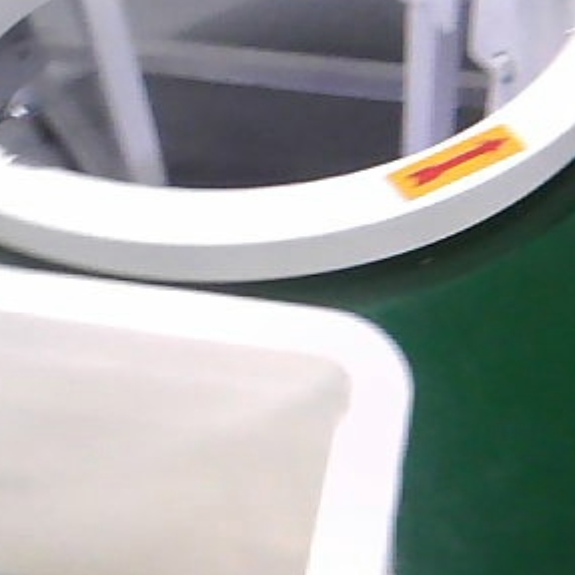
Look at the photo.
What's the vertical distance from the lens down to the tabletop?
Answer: Around 17.0 inches.
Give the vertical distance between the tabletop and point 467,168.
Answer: Around 1.4 inches.
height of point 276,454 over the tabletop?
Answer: Around 6.8 inches.
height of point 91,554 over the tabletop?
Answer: Around 2.8 inches.
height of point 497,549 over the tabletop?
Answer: Around 0.0 inches.
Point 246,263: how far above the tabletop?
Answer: Around 0.9 inches.
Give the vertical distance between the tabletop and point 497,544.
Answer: Around 0.0 inches.
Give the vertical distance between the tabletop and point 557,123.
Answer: Around 1.4 inches.
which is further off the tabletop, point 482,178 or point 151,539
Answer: Point 151,539.
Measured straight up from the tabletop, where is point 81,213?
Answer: Around 1.5 inches.
